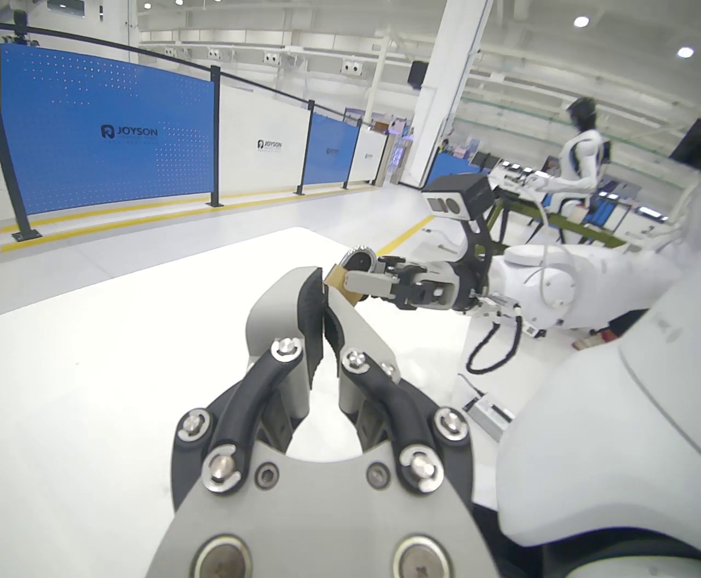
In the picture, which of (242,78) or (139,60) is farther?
(242,78)

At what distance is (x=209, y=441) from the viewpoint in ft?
0.226

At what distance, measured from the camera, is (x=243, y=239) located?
211.3cm

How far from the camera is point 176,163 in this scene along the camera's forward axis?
6.906 feet

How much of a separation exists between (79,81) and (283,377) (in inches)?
91.47

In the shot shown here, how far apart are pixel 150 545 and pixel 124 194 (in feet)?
7.778

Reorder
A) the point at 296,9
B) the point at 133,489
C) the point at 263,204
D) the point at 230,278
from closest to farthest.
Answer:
the point at 133,489
the point at 230,278
the point at 263,204
the point at 296,9

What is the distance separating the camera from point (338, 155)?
13.622 feet

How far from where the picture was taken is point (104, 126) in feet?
5.182

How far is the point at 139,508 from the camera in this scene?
0.215 metres

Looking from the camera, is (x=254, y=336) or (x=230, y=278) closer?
(x=254, y=336)

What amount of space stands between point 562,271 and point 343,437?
32.6cm

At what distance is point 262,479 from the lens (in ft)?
0.197

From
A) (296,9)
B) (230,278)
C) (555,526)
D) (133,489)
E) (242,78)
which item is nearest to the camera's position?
(555,526)

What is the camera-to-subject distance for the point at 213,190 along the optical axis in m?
2.530

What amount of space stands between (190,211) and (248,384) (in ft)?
8.633

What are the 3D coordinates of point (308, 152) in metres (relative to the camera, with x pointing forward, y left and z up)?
(3.528, 0.326, 1.905)

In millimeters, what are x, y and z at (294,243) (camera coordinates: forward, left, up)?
(769, 110, 142)

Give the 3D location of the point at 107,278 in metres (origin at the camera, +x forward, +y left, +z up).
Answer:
(1.360, 1.212, 0.073)

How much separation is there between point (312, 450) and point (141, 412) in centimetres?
19.8

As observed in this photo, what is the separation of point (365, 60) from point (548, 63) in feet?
10.401

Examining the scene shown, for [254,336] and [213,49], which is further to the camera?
[213,49]

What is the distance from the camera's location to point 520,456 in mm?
260
